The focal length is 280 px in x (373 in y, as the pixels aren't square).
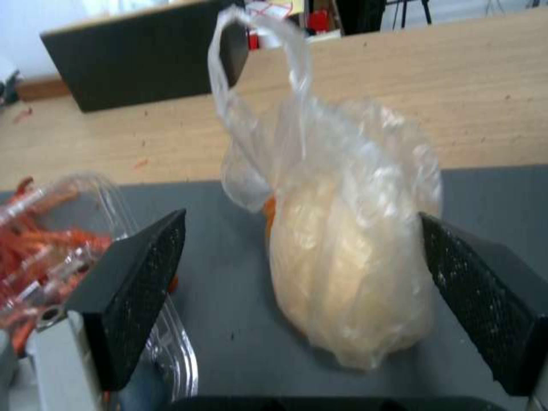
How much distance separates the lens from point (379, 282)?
0.10 metres

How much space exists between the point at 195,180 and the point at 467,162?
204 millimetres

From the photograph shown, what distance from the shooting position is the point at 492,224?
0.15 meters

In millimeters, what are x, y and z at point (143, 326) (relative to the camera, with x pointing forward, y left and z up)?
(87, 42, -28)

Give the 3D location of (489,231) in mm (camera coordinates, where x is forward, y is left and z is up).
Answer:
(150, -117, -10)

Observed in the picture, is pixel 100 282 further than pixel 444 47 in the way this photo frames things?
No

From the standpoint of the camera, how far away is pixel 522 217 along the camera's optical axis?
0.500ft

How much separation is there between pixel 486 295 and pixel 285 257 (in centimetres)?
6.6

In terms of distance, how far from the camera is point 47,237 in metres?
0.20

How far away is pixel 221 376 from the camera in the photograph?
0.13 meters

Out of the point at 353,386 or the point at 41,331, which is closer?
the point at 41,331

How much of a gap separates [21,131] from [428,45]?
1.767ft

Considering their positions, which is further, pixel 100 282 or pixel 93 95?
pixel 93 95

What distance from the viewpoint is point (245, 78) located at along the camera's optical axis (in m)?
0.35

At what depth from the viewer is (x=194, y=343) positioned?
0.449 feet

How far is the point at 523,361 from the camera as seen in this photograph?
0.232 ft

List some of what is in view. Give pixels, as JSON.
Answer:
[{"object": "clear plastic-wrapped beige bun", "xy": [349, 274]}]

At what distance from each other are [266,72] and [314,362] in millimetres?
291
